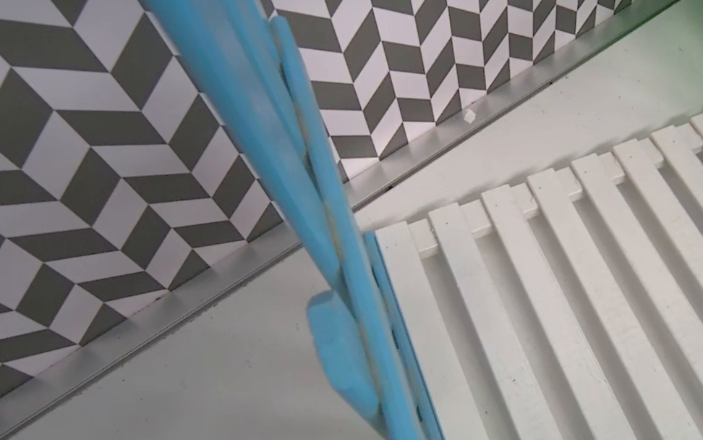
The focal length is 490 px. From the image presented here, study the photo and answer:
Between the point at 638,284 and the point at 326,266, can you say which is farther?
the point at 638,284

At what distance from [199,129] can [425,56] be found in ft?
0.473

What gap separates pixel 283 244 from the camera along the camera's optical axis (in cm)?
35.0

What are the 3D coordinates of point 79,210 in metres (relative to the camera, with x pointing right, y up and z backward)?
(-0.125, 0.003, -0.298)

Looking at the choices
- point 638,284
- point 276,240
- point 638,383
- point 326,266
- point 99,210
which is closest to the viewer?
point 326,266

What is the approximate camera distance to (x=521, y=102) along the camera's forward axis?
14.42 inches

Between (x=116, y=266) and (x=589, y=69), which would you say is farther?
(x=589, y=69)

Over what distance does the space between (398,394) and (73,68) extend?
223 millimetres

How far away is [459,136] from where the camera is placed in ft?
1.191

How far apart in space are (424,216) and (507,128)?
95 mm

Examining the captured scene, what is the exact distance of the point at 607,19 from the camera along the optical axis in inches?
15.40

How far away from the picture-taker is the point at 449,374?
256 millimetres

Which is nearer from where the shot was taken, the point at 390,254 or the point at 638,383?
the point at 638,383

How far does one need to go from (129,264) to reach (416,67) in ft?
0.668

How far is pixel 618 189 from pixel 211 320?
0.275m

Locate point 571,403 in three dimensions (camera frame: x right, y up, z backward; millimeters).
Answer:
(116, -93, -236)

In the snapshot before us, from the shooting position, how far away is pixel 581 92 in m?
0.350

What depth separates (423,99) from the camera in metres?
0.357

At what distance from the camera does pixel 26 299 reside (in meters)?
0.314

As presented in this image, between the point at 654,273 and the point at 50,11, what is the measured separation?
1.009ft

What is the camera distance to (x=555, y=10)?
0.362 meters

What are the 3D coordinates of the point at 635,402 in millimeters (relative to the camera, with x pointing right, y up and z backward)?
(151, -93, -229)

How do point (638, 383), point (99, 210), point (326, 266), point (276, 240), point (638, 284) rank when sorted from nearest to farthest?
point (326, 266) → point (638, 383) → point (638, 284) → point (99, 210) → point (276, 240)
